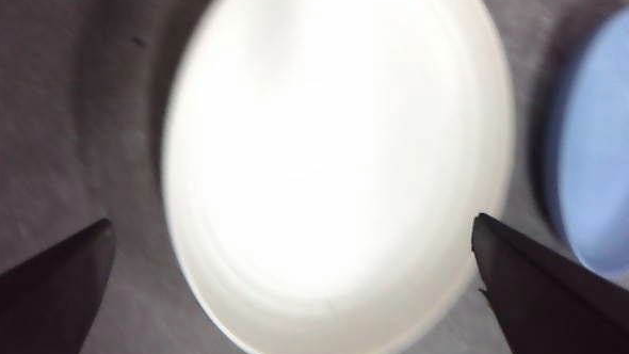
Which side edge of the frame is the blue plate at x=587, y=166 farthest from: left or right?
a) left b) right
a)
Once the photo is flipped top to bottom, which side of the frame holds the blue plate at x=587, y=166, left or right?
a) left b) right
b)
